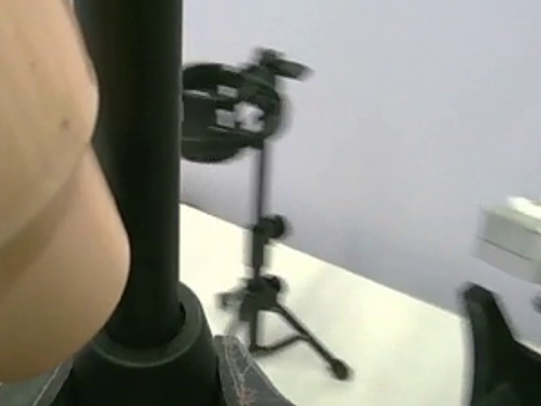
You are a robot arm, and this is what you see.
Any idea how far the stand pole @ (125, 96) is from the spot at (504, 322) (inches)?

13.3 in.

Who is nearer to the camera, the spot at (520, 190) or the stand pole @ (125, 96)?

The stand pole @ (125, 96).

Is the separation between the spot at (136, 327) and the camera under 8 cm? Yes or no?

No.

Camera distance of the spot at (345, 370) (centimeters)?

66.6 cm.

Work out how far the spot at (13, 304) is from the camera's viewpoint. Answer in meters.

0.064 m.

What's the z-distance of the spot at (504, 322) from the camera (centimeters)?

37.9 cm.

